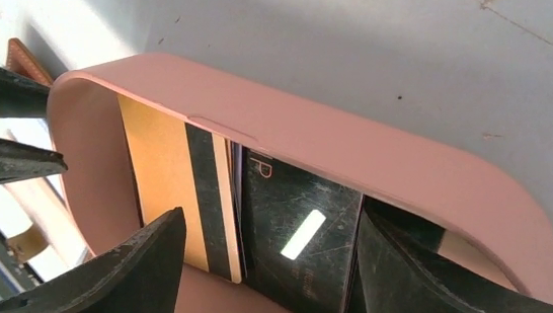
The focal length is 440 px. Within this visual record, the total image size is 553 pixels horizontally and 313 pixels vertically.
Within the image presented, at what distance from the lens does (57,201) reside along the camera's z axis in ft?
0.943

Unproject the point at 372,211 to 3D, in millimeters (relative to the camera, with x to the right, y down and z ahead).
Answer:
(31, 18, 140)

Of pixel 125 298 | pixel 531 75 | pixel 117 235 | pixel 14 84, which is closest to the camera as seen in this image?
pixel 125 298

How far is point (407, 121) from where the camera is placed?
135mm

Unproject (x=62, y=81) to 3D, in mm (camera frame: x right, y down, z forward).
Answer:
(-78, -27, 158)

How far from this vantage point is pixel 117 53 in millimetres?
204

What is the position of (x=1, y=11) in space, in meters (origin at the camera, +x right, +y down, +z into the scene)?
(-0.159, -0.084, 0.251)

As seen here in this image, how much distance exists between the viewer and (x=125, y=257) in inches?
3.89

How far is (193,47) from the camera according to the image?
0.574ft

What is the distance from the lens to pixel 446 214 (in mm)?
100

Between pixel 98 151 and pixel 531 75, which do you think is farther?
pixel 98 151

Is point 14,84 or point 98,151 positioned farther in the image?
point 98,151

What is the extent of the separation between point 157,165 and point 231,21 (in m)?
0.067

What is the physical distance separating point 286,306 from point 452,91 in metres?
0.115

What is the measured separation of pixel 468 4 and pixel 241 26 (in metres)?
0.076

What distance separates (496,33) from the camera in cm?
11.2

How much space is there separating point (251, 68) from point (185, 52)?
3.3 centimetres

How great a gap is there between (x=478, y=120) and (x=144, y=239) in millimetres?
97

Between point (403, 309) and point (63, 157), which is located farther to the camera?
point (63, 157)

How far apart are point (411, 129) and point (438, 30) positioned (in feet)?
0.098

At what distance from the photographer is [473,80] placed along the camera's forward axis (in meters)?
0.120

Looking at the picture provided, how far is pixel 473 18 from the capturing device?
0.114 meters

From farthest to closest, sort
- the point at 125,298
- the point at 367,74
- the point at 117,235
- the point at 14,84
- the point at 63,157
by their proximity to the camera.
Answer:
the point at 117,235 > the point at 63,157 > the point at 14,84 > the point at 367,74 > the point at 125,298
